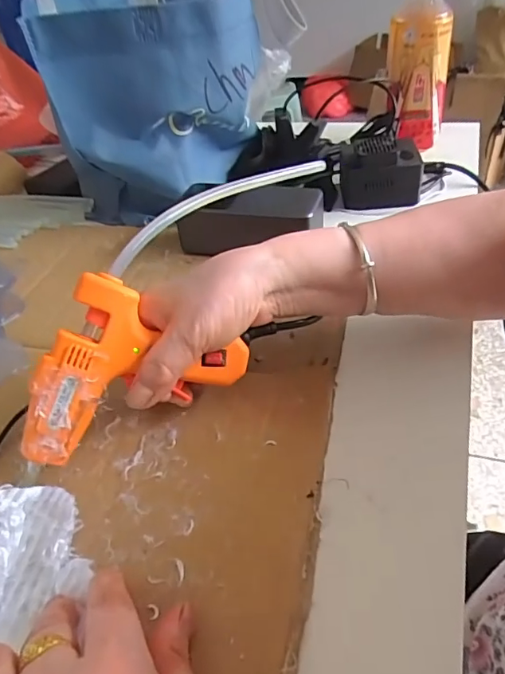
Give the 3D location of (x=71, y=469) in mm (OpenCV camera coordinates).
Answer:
(-111, 82, 305)

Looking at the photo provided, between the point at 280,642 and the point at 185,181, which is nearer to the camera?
the point at 280,642

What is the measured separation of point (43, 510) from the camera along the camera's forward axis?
0.281 meters

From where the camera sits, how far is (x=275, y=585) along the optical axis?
24.3 cm

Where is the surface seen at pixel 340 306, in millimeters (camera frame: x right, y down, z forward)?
(58, -20, 327)

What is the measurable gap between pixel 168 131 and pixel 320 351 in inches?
11.14

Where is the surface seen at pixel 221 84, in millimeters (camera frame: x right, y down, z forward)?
(-30, -238, 468)

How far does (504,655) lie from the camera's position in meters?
0.257

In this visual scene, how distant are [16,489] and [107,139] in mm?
341

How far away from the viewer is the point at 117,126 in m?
0.477

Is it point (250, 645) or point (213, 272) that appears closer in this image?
point (250, 645)

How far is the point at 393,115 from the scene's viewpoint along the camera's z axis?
58.8 centimetres

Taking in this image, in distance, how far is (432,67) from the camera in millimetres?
545

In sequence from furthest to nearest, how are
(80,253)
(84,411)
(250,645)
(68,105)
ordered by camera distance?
(80,253) > (68,105) > (84,411) > (250,645)

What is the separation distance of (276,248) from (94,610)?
0.205 meters

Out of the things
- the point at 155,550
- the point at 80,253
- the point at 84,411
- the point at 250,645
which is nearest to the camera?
the point at 250,645

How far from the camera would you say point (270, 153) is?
1.881ft

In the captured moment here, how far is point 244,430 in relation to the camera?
313 millimetres

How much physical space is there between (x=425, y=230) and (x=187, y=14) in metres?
0.278

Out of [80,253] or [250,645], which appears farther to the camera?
[80,253]

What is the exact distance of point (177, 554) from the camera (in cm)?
25.7

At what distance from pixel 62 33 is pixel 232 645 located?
454 millimetres

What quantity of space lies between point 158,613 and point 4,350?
0.839 feet
